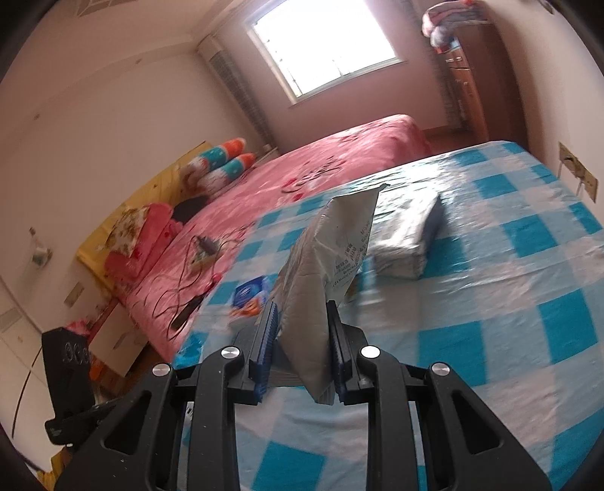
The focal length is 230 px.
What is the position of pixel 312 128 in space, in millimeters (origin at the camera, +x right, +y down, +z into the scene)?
(101, -1467, 2548)

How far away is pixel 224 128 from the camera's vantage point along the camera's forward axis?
258.6cm

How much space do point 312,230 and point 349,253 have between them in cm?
2.4

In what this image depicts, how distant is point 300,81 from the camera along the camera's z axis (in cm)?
228.4

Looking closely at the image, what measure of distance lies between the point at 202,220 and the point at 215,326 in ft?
4.47

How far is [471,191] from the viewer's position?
0.26m

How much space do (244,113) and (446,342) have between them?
3.27 m

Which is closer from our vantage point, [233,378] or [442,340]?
[233,378]

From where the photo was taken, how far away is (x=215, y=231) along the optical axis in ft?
3.66

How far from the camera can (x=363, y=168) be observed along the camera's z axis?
2.465ft

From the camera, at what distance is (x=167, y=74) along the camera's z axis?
74.18 inches

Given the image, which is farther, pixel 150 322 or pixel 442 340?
pixel 150 322

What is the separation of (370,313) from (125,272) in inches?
67.78

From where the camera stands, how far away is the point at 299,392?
18.1 cm

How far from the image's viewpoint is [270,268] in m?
0.37

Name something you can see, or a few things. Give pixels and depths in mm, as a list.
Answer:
- crumpled silver foil bag (324, 272): 108 mm

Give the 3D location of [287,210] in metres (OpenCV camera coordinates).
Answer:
(-0.038, -0.091, 0.525)

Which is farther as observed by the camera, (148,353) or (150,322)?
(148,353)
